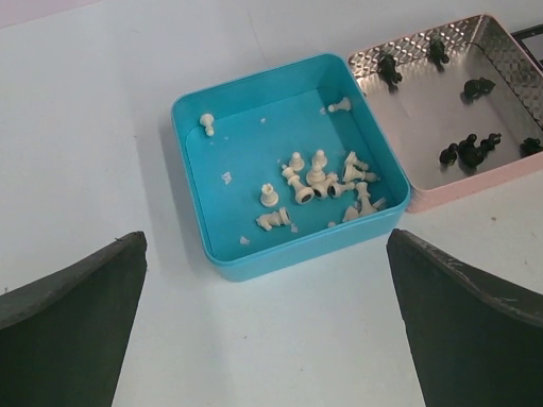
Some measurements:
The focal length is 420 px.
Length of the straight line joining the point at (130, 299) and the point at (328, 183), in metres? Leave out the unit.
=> 0.296
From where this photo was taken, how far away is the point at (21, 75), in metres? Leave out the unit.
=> 0.523
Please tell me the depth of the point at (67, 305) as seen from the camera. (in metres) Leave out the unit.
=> 0.094
